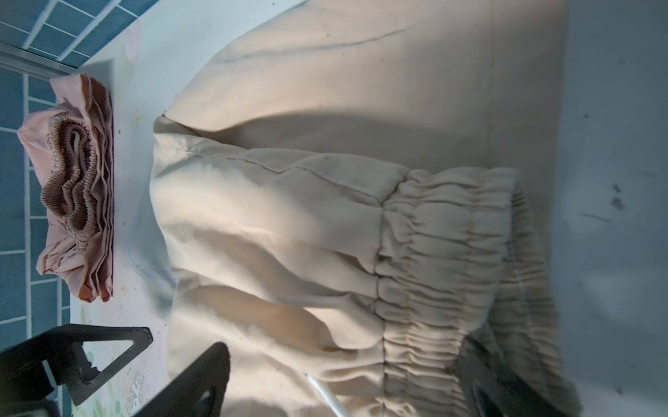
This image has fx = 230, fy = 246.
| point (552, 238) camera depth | 9.7 centimetres. |
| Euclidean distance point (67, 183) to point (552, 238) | 52.4 centimetres. |
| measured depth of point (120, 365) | 20.5 centimetres. |
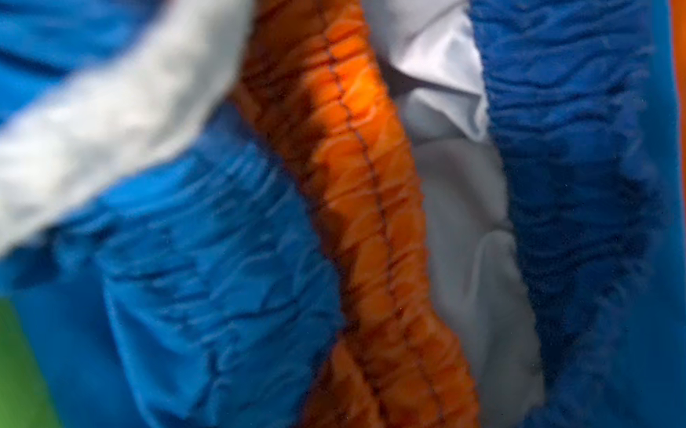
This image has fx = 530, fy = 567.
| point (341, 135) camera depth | 9.5 centimetres. |
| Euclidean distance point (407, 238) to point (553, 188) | 2.8 centimetres. |
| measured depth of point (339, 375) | 10.0 centimetres. |
